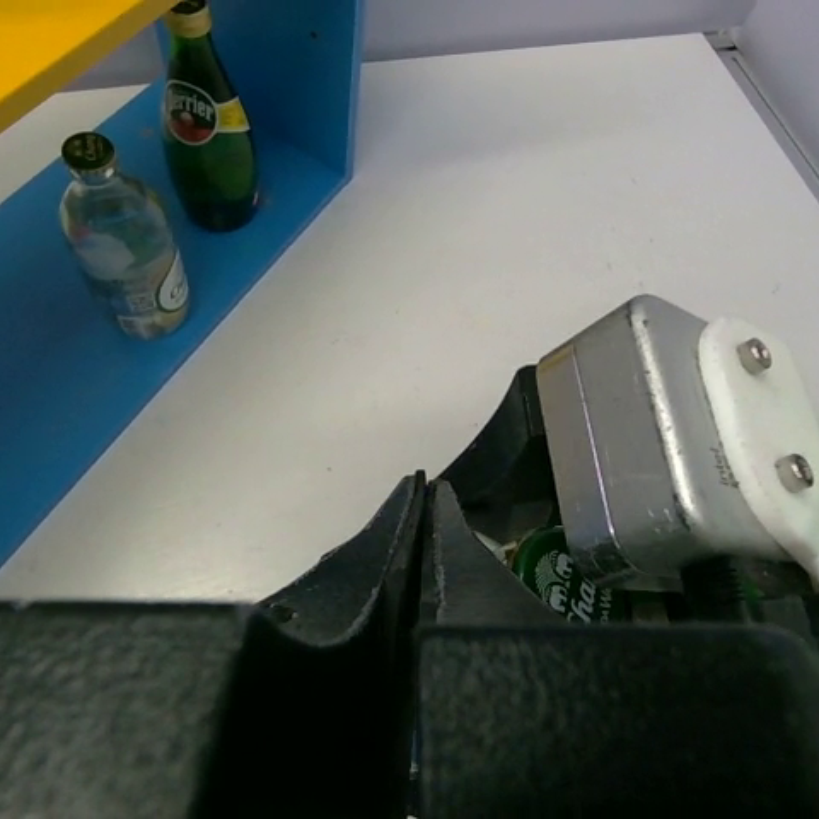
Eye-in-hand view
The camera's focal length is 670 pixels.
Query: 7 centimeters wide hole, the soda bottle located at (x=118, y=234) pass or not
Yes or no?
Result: yes
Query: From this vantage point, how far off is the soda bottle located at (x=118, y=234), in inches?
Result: Depth: 16.1 inches.
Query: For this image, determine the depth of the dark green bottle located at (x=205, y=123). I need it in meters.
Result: Roughly 0.463 meters from the viewpoint.
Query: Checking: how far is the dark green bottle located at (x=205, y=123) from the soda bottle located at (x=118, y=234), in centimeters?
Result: roughly 11.1 centimeters
